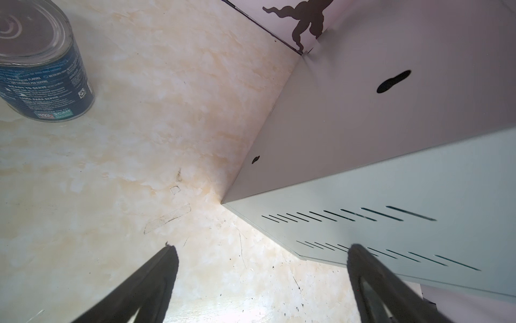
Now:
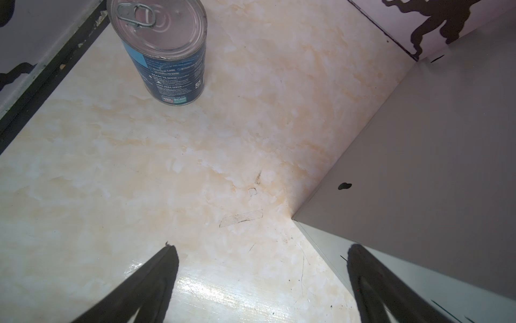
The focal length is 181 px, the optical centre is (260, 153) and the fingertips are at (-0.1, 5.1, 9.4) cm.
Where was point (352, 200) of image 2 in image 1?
[265, 167]
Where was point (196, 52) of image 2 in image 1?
[63, 56]
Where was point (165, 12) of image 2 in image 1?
[11, 17]
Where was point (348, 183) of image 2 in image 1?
[257, 156]
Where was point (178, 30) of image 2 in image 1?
[34, 35]
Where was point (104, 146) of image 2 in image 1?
out of view
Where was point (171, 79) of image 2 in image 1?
[39, 89]
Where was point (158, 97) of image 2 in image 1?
[32, 115]
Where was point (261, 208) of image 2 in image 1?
[188, 202]
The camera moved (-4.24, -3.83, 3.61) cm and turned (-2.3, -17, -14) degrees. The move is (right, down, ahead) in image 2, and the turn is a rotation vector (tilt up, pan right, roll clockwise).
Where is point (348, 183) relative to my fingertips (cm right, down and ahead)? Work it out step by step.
Match in image 1: (257, 156)
Lens distortion: small
With the camera's turn undone = (257, 156) rotated by (2.3, 17, 14) degrees = (312, 155)
Disparity in x = 312 - 348 = -36 px
Pixels from centre = 312 - 260 = 52 px
Depth = (focal length * move right - pixels from centre * move ahead) / disparity = (181 * (-4.24) - 52 * 3.61) / (-36) = (-767.44 - 187.72) / (-36) = -955.16 / (-36) = 26.5 cm
Right of the camera: about 12.8 cm
Down from the camera: about 4.1 cm
Offset = (right, down, depth) - fingertips = (12.8, 4.1, 26.5) - (-0.1, 5.1, 9.4) = (12.9, -1.0, 17.1) cm
If I closed now, would that point be between the fingertips? no
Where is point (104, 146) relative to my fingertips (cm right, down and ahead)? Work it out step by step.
Match in image 1: out of view, so can't triangulate
Estimated depth: about 23.4 cm
Right of the camera: about -20.3 cm
Down from the camera: about -0.8 cm
Offset = (right, down, depth) - fingertips = (-20.3, -0.8, 23.4) - (-0.1, 5.1, 9.4) = (-20.2, -5.9, 14.0) cm
If I closed now, would that point be between the fingertips? no
